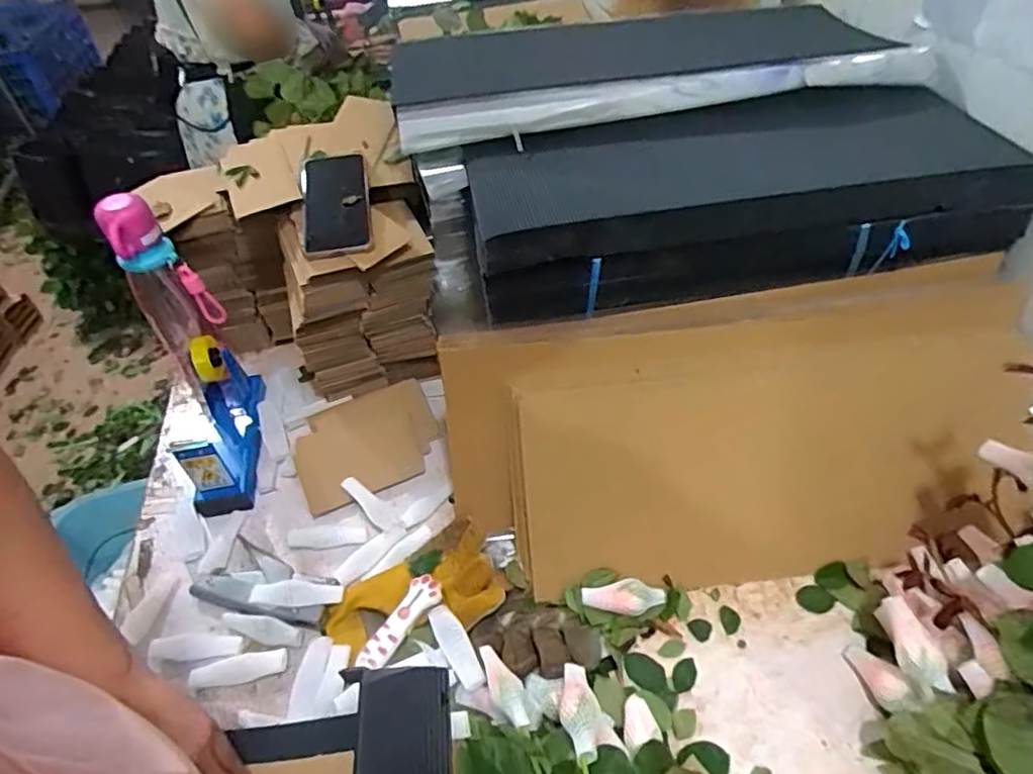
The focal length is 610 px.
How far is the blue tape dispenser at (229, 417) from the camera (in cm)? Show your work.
Edge pixels: (223, 345), (205, 517)
Actual size across the line of sight ≈ 21.5 cm
Size in the image = √((223 - 205)² + (517 - 345)²) = 173 px
Depth = focal length · actual size / size in the image = 610 · 21.5 / 173 = 75.8 cm
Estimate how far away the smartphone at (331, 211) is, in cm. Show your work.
Edge pixels: (337, 155), (337, 254)
Actual size across the line of sight ≈ 12.0 cm
Size in the image = 254 - 155 = 99 px
Depth = focal length · actual size / size in the image = 610 · 12.0 / 99 = 73.9 cm
